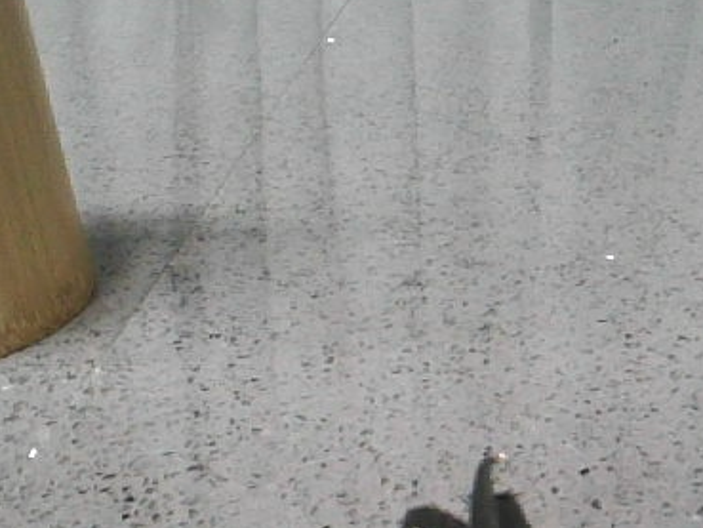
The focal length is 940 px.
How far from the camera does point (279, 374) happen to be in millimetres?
262

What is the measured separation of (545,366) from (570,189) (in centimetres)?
12.2

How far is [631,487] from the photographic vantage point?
8.22 inches

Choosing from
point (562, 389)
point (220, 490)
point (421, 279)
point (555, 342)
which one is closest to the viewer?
point (220, 490)

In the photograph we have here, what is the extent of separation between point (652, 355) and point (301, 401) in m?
0.098

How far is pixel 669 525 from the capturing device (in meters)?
0.197

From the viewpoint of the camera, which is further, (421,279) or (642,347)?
(421,279)

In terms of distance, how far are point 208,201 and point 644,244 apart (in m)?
0.166

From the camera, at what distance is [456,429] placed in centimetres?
23.3

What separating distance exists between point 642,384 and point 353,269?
4.25 inches

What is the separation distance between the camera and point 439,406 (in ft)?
0.794

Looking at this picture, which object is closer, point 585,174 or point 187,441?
point 187,441

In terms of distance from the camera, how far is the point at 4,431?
0.249 m

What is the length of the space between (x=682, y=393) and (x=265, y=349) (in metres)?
0.118

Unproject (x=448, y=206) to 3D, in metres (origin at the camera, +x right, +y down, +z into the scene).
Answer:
(0.036, -0.021, 0.352)

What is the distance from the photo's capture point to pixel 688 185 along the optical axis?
1.161 ft

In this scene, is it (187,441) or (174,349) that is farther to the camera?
(174,349)

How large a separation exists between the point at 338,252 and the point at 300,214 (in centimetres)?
3.7

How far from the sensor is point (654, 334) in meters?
0.264

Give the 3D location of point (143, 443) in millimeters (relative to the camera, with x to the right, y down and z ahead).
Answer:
(-52, 45, 240)

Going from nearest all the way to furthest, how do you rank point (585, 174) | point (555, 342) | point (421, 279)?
1. point (555, 342)
2. point (421, 279)
3. point (585, 174)

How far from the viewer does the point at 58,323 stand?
0.291 meters

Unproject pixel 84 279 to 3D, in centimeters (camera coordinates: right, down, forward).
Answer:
(-8.2, 0.5, 30.4)
